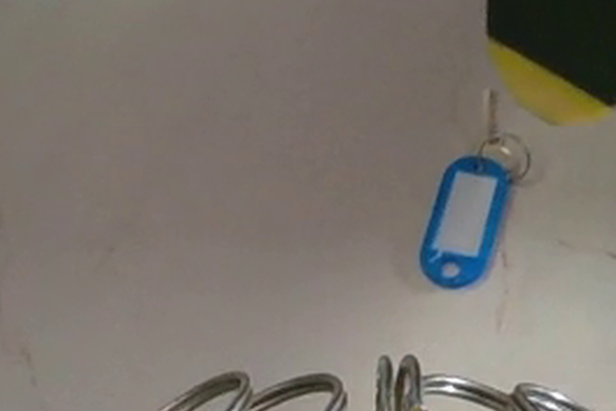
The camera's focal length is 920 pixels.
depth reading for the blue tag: 0.301 meters
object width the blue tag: 0.023 meters
